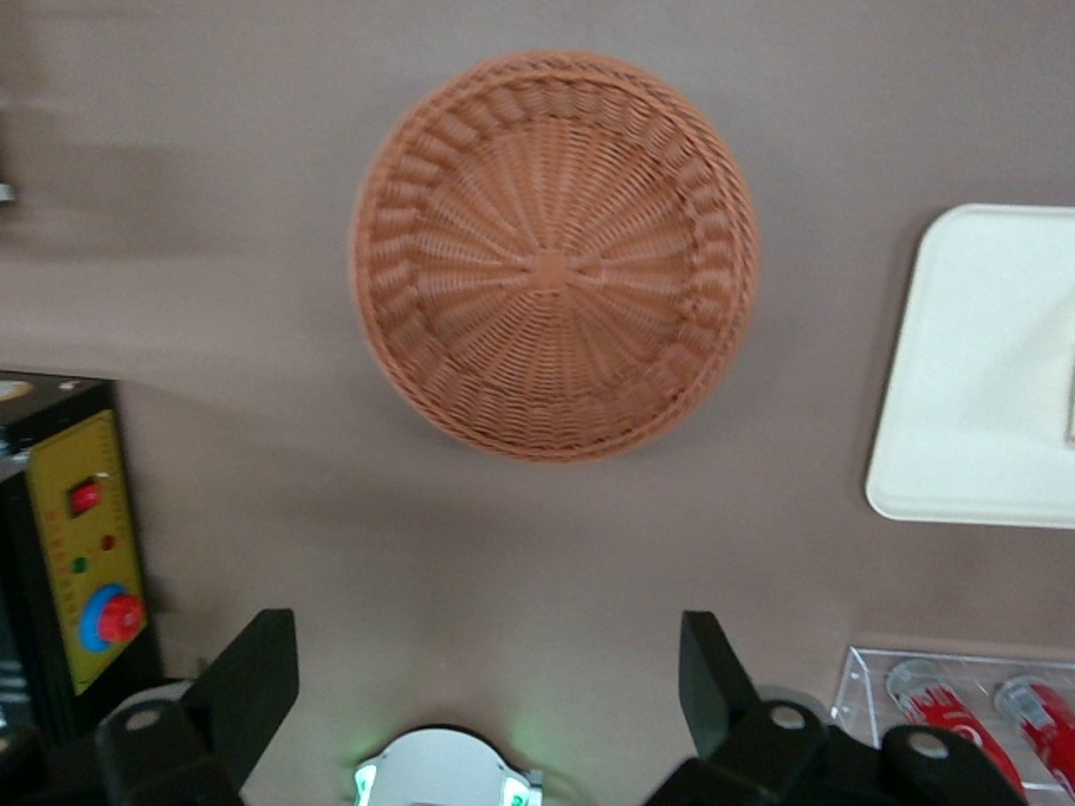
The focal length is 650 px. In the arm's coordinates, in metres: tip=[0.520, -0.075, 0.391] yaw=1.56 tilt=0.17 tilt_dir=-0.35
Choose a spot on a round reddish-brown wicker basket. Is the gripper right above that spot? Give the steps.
Round reddish-brown wicker basket: pixel (555, 247)
Where the gripper would land: (550, 326)
Error right in the picture ≈ 0.004 m
Error up in the picture ≈ 0.062 m
Picture right, in the arm's axes = (cos(yaw), sin(yaw)) = (cos(1.56), sin(1.56)) = (0.011, 1.000)
Picture up, in the arm's axes = (-sin(yaw), cos(yaw)) = (-1.000, 0.011)
Move = error right × picture right + error up × picture up = 0.004 × (0.011, 1.000) + 0.062 × (-1.000, 0.011) = (-0.062, 0.005) m
New position = tip + move = (0.520, -0.075) + (-0.062, 0.005) = (0.458, -0.070) m
Distance to move = √((-0.062)² + 0.005²) = 0.062 m
Lined up (within 0.02 m)? 0.062 ≥ 0.02, so no
